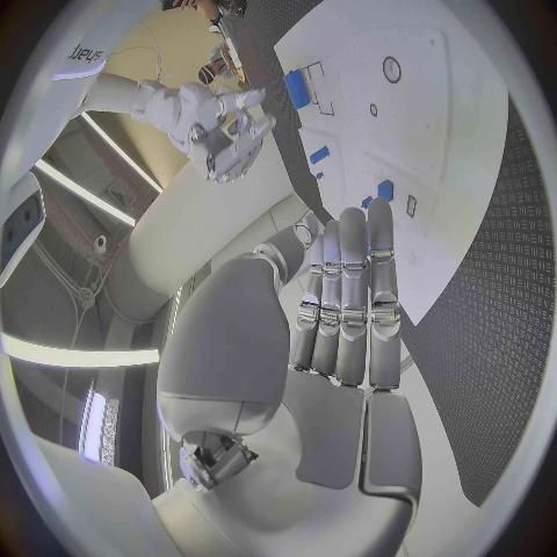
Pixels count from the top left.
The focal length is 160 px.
Camera-to-surface at <349, 152> range, in centimetres? A rough figure will do.
Maybe 20 centimetres.
the surface at <293, 200> further from lens than the surface at <391, 182>
yes
Which one is less deep in the scene, the surface at <308, 190> or the surface at <183, 295>?
The surface at <308, 190> is nearer the lens.
Depth to the surface at <209, 216>, please. In centimetres, please. A rough figure will do.
The depth is 135 centimetres.
